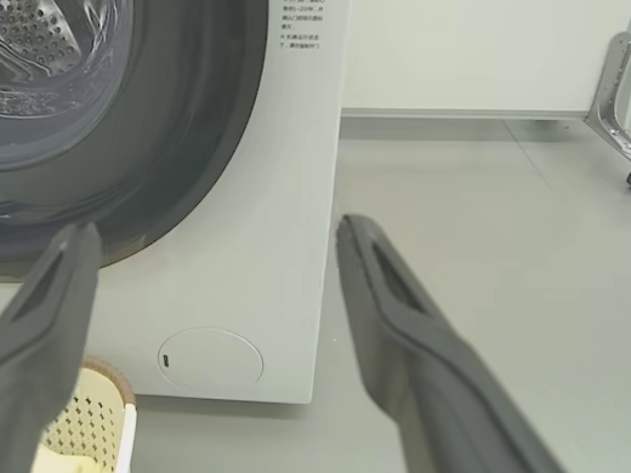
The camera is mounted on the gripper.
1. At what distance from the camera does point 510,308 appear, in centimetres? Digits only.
85.2
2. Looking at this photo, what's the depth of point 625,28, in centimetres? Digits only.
109.6
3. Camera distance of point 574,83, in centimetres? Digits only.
115.0
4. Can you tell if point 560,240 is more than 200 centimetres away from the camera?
no
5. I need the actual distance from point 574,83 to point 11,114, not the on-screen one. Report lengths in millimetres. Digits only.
1008
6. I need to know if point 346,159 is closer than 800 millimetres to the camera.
no
